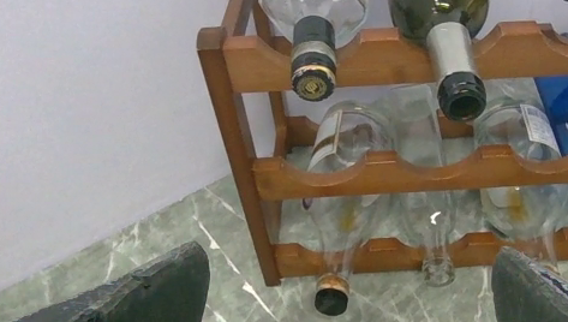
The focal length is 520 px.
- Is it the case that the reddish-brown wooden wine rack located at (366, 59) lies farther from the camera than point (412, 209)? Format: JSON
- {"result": false}
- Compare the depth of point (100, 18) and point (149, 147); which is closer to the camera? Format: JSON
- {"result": "point (100, 18)"}
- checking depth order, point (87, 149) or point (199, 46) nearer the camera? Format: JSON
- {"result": "point (199, 46)"}
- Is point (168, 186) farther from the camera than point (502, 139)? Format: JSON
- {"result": true}
